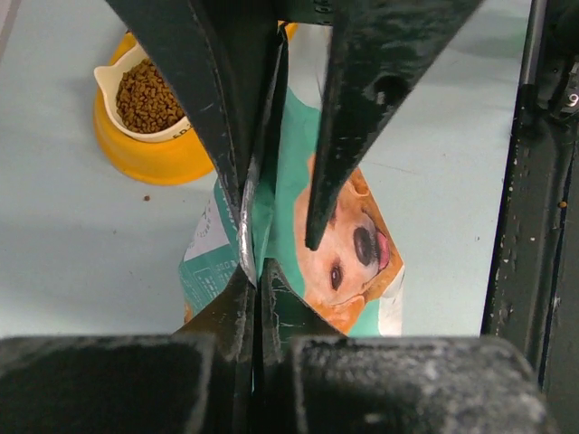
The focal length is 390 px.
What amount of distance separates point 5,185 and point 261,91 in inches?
21.50

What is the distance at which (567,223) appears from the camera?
451mm

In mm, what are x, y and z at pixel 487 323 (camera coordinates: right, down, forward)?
(218, 118, 442)

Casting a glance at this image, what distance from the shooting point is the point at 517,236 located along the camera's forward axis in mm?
454

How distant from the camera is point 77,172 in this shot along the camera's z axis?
0.51 meters

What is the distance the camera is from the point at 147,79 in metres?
0.46

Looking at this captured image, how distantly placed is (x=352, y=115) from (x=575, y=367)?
0.48 m

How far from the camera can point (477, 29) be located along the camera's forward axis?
0.50 metres

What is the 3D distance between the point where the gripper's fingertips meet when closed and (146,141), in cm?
36.1

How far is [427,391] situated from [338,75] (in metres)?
0.07

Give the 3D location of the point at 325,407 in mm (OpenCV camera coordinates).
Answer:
(3, 15, 31)

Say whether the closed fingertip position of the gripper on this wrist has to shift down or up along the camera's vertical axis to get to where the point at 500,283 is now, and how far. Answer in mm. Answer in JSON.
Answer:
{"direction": "down", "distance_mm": 56}

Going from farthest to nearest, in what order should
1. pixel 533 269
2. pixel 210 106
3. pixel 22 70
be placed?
pixel 22 70 → pixel 533 269 → pixel 210 106

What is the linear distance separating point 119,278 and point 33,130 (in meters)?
0.25

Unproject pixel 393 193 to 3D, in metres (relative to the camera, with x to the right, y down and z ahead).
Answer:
(0.124, -0.029, 0.473)

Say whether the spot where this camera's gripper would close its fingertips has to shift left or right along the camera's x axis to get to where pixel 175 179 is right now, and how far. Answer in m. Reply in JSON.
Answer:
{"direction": "left", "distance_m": 0.134}

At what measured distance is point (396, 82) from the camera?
82 mm

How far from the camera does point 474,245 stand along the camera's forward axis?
18.02 inches

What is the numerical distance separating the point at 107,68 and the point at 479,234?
1.579ft

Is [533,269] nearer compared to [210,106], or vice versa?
[210,106]

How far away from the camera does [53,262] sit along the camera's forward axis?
1.604 feet

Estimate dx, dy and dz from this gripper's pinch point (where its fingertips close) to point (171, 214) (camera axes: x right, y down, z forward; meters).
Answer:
(-0.139, -0.021, 0.339)

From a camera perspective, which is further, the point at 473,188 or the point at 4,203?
the point at 4,203

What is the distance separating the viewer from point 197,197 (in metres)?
0.49

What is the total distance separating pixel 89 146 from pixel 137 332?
0.26 meters

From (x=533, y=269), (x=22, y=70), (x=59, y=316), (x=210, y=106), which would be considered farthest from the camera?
(x=22, y=70)

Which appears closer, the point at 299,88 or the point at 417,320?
the point at 417,320
